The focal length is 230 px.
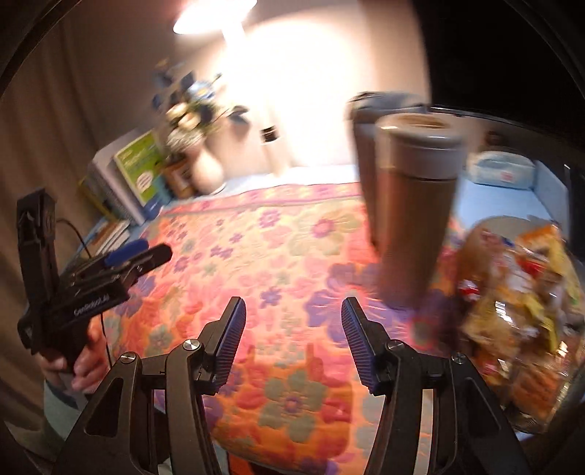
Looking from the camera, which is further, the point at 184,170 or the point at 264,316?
the point at 184,170

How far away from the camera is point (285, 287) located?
30.3 centimetres

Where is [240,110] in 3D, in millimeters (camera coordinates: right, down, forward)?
(-122, -323, 467)

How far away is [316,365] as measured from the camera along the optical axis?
0.210m

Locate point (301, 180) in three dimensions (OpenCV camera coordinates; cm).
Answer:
(2.3, -13.1, 45.7)

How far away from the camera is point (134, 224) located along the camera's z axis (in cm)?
63.7

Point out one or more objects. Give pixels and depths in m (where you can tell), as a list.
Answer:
- cloth (256,256): 0.363 m
- shallow plate (512,223)

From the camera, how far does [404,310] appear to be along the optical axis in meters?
0.225

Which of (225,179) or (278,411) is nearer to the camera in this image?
(278,411)

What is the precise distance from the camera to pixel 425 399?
0.145 meters

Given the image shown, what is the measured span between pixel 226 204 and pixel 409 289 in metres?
0.437

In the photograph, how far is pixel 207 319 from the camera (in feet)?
0.956

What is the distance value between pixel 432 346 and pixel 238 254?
0.320 meters

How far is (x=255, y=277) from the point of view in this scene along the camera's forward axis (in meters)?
0.329

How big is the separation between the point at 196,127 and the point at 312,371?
0.569m

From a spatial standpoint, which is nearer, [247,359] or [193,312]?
[247,359]

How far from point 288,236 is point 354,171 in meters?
0.260

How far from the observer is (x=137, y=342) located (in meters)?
0.283
